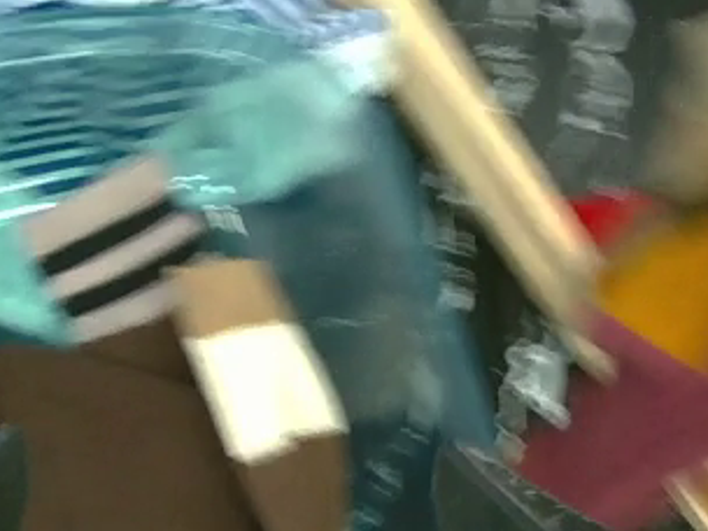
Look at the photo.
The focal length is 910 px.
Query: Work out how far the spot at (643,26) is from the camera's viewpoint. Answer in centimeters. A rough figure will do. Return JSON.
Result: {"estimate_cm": 51}
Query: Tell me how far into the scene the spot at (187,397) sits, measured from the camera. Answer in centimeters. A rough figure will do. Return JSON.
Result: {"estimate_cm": 34}
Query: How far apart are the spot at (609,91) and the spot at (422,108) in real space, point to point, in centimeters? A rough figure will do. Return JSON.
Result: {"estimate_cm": 12}
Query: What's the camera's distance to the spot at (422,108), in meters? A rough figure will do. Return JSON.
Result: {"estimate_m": 0.42}
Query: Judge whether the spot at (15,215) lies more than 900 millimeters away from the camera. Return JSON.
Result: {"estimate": false}
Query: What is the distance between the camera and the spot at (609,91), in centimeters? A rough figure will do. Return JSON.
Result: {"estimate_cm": 49}
